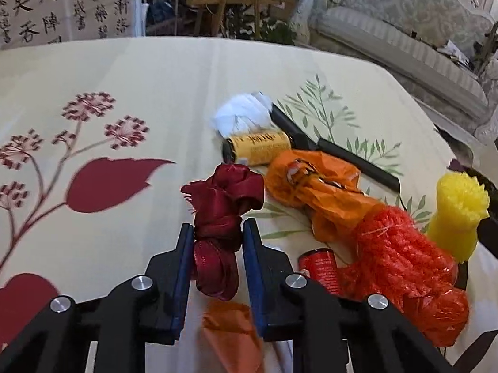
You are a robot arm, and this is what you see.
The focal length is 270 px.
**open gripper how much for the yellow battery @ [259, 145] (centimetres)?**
2.4 cm

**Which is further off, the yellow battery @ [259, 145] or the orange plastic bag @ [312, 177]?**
The yellow battery

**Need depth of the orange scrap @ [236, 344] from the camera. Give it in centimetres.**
11.2 cm

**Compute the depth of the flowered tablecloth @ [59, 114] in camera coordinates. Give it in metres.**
0.240 m

